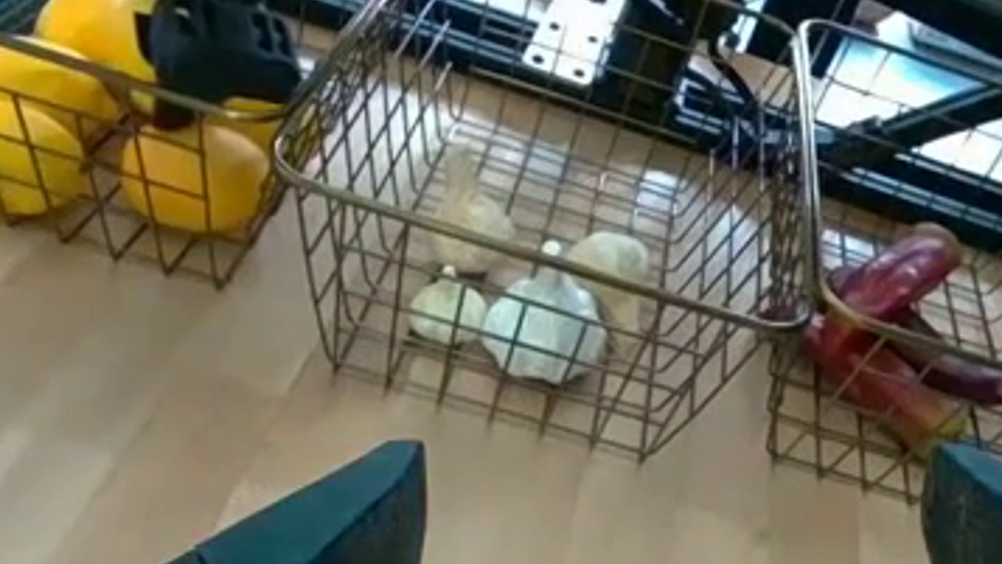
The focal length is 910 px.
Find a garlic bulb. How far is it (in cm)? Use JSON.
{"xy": [543, 332], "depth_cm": 44.2}
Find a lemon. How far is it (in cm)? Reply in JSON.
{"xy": [12, 178], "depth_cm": 41.7}
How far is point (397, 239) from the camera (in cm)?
49.8
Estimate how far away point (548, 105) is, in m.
0.632
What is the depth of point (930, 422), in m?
0.477
